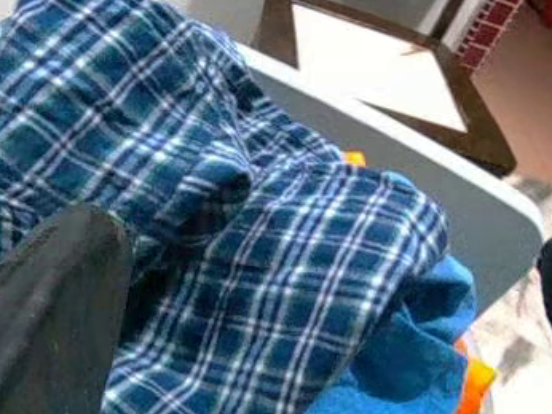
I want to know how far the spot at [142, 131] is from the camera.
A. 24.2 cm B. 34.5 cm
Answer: A. 24.2 cm
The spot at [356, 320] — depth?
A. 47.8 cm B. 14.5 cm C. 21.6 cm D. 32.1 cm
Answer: C. 21.6 cm
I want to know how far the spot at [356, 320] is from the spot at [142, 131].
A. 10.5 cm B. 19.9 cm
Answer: A. 10.5 cm
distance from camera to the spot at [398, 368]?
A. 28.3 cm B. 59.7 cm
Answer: A. 28.3 cm
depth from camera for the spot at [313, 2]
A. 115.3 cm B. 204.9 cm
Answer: A. 115.3 cm
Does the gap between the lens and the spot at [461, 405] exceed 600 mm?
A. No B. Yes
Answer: A. No
